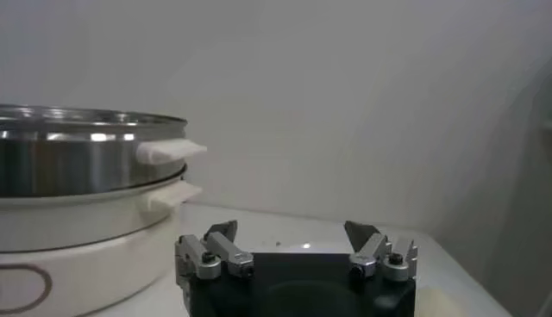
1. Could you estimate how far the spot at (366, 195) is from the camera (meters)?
About 0.667m
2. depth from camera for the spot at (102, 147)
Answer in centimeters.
About 27.8cm
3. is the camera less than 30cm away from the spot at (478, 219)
No
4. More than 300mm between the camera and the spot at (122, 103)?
Yes
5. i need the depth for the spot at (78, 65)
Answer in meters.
About 0.695m
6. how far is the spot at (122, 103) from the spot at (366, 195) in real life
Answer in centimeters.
About 62.7cm
